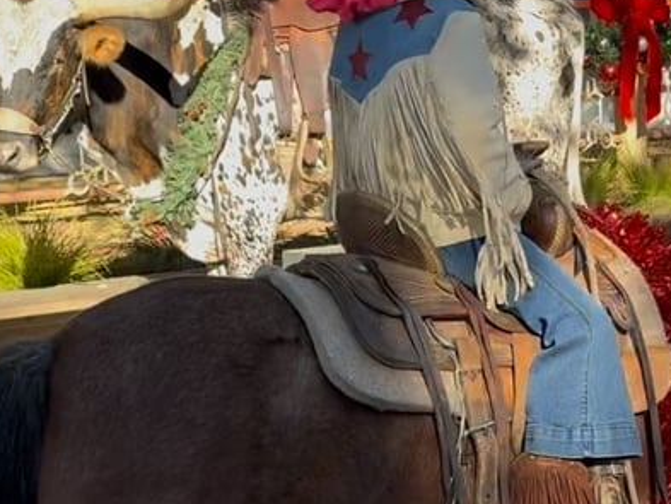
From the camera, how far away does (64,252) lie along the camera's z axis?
8.21 m

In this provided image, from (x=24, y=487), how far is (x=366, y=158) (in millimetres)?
1085

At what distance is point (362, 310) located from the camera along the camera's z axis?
2880mm

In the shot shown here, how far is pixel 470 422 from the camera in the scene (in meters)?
2.90

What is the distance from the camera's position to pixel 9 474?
259 centimetres

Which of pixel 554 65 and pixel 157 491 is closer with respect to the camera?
pixel 157 491

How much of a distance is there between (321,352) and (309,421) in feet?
0.48

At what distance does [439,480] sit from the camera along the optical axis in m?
2.88

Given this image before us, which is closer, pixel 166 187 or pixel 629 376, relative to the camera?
pixel 629 376

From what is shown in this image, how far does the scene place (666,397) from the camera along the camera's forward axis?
3.29 meters

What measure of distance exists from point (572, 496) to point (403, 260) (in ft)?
2.22

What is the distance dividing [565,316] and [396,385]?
487 millimetres

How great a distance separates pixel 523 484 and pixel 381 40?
1.07 meters

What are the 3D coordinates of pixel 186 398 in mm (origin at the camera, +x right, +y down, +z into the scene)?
(-296, 293, 2621)

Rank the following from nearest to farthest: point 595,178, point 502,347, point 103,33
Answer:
point 502,347, point 103,33, point 595,178

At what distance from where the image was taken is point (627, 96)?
11723mm

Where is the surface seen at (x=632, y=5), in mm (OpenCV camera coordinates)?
(2569, -2121, 11540)

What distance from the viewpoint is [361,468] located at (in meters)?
2.78

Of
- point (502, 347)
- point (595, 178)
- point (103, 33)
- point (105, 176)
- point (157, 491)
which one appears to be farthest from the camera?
point (595, 178)

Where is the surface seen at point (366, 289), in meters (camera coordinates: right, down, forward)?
(0.07, 0.08, 2.95)

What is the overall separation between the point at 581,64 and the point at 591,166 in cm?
190

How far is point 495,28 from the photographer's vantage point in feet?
29.4

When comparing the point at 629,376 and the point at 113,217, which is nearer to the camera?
the point at 629,376
